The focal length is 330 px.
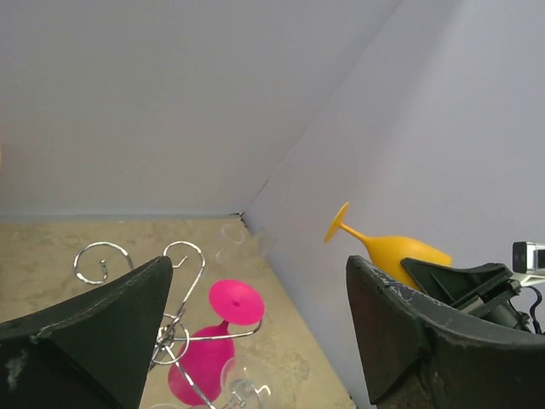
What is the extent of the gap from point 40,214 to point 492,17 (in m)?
1.090

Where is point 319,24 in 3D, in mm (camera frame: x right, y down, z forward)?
(101, -429, 771)

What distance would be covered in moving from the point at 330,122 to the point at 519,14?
47.8 cm

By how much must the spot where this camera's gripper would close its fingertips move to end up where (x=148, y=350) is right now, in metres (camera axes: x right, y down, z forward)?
(-0.039, 0.028, -0.028)

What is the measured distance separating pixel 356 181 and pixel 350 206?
0.071 m

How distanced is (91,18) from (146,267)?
0.572 meters

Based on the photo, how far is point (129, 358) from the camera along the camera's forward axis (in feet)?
0.341

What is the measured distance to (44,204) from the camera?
28.76 inches

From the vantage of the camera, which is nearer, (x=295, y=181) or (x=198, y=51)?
(x=198, y=51)

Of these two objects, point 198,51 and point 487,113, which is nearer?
point 198,51

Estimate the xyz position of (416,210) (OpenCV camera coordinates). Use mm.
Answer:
(344, 6, 810)

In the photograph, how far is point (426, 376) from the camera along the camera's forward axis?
0.072 meters

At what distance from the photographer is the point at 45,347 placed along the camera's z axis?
0.066m

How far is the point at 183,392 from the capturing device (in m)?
0.460

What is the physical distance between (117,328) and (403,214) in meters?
0.822

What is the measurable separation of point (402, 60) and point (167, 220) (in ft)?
2.509

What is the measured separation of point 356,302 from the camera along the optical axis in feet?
0.432

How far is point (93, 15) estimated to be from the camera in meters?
0.523

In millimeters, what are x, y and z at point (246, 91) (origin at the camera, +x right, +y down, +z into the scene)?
(-73, -280, 801)

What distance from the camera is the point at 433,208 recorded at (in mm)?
785

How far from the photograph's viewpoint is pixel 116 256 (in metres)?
0.765

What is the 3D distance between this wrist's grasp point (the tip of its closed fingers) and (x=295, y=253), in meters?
0.913

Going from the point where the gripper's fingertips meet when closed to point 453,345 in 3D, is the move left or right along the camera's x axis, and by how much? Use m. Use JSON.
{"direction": "right", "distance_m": 0.041}

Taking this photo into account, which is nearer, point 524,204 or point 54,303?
point 54,303

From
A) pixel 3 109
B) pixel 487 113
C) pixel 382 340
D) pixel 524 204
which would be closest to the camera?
pixel 382 340

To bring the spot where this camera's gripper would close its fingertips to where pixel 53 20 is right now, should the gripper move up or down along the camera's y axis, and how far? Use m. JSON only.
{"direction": "up", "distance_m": 0.310}

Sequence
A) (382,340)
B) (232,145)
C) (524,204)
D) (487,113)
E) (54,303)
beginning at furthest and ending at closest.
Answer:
(232,145) → (487,113) → (524,204) → (54,303) → (382,340)
